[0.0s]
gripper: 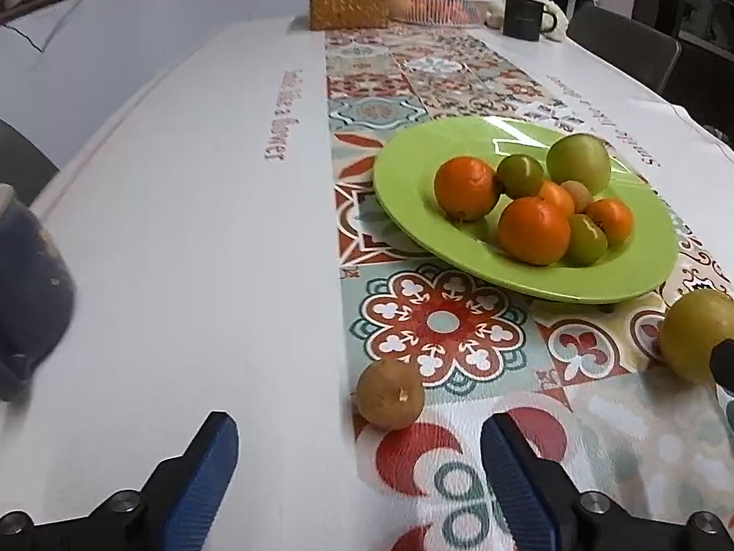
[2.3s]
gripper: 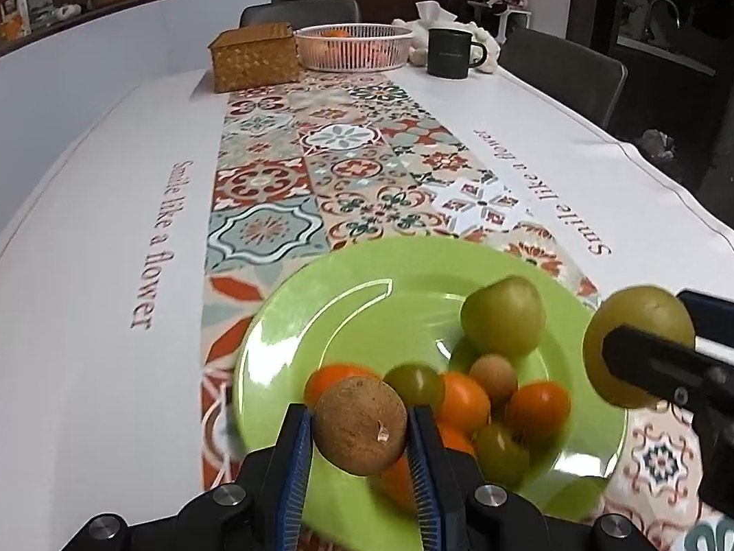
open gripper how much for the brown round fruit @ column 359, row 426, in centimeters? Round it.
3

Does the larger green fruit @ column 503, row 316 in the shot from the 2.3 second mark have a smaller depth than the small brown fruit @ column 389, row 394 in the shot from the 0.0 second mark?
no

